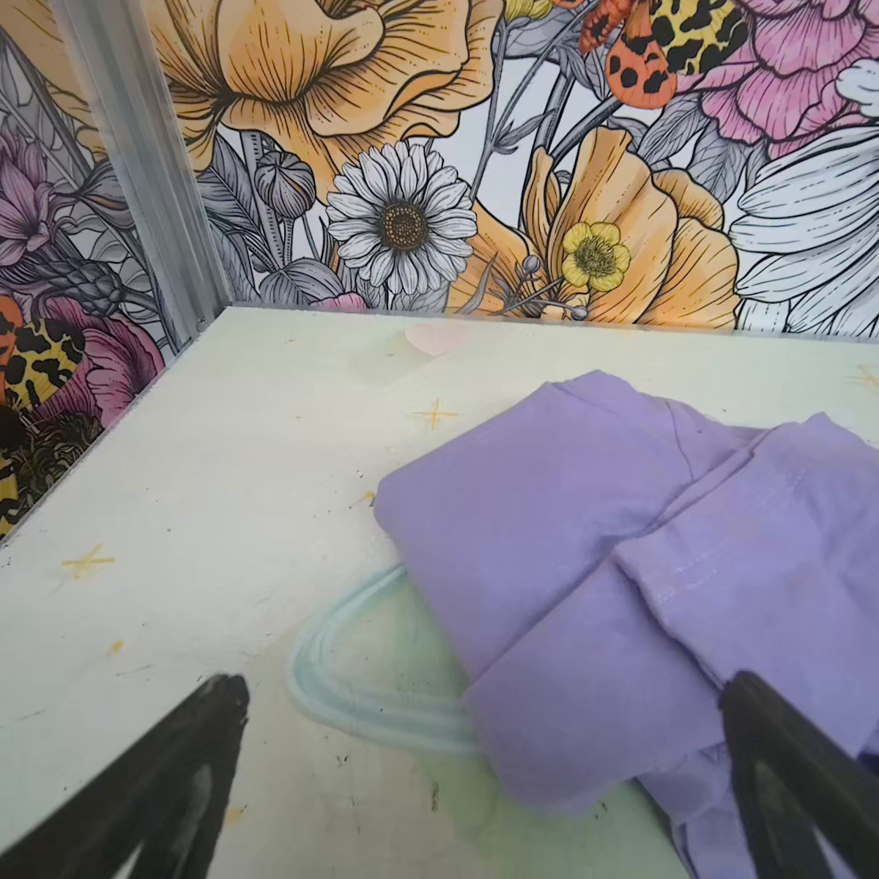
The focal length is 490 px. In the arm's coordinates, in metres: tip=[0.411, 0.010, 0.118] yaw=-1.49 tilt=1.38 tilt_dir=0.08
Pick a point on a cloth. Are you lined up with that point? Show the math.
Cloth: pixel (636, 551)
Spot straight below the gripper: (474, 875)
Offset right in the picture ≈ 0.053 m
Offset up in the picture ≈ 0.065 m
Picture right, in the arm's axes = (cos(yaw), sin(yaw)) = (cos(-1.49), sin(-1.49)) = (0.081, -0.997)
Picture up, in the arm's axes = (-sin(yaw), cos(yaw)) = (0.997, 0.081)
Move = offset right · picture right + offset up · picture up = 0.053 · (0.081, -0.997) + 0.065 · (0.997, 0.081) = (0.069, -0.048) m
Goal = tip + move = (0.411, 0.010) + (0.069, -0.048) = (0.480, -0.038) m
Distance to move = √(0.069² + (-0.048)²) = 0.084 m
Lined up (within 0.02 m)? 0.084 ≥ 0.02, so no
